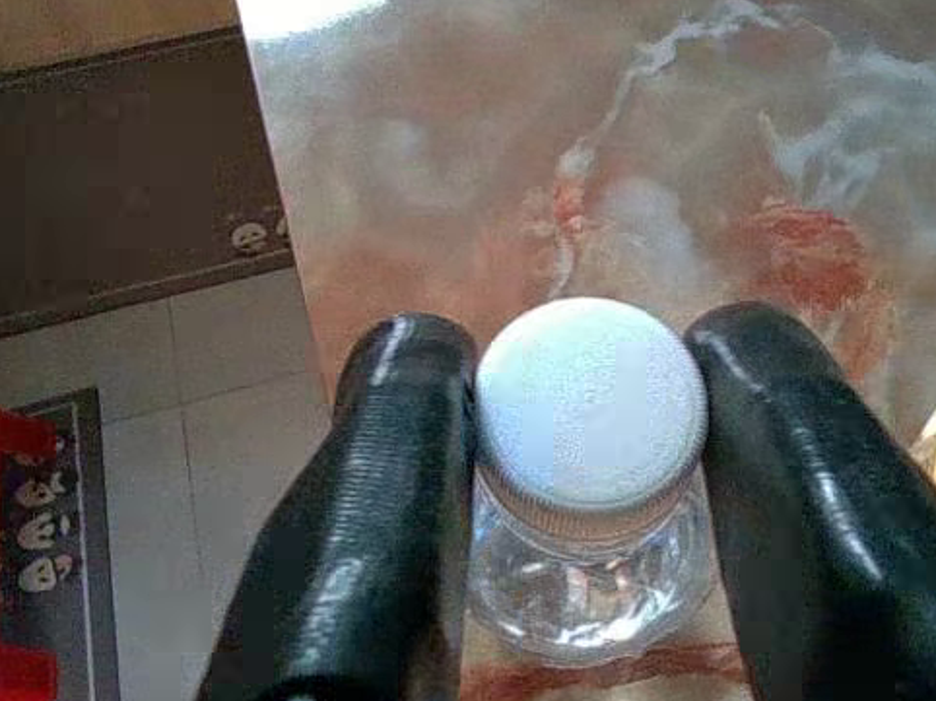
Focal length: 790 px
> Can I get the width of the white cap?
Roughly 26 mm.
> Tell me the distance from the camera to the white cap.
Roughly 93 mm.
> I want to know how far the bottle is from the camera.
Roughly 93 mm.
